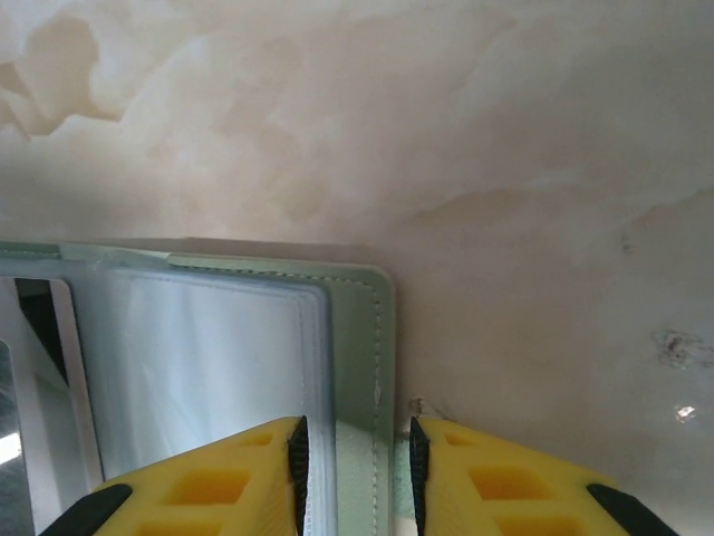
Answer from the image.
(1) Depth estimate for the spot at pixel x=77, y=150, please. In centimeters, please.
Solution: 11.8 cm
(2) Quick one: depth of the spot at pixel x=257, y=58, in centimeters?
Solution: 9.5 cm
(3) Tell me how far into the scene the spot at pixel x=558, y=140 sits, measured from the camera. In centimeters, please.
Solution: 7.9 cm
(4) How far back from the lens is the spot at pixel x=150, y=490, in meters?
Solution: 0.063 m
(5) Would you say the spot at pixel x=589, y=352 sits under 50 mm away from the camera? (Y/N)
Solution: N
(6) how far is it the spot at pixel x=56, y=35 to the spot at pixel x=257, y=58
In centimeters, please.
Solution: 6.0 cm
